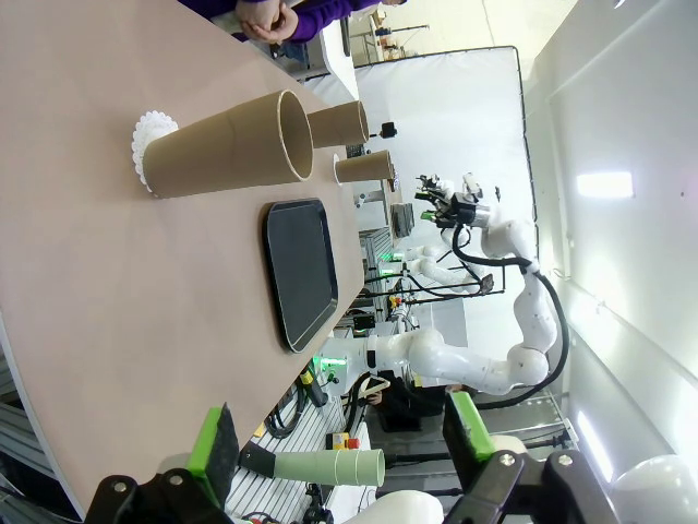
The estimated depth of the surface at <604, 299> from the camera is 3.05 m.
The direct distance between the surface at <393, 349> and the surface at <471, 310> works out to 3.02 m.
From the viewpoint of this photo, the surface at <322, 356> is 1.16 m away.
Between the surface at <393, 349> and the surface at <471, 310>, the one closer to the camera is the surface at <393, 349>.
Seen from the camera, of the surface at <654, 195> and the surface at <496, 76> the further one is the surface at <496, 76>.
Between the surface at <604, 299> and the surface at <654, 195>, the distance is 1.17 m.
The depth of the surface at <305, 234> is 0.85 m.
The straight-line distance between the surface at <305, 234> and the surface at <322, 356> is 0.46 m.
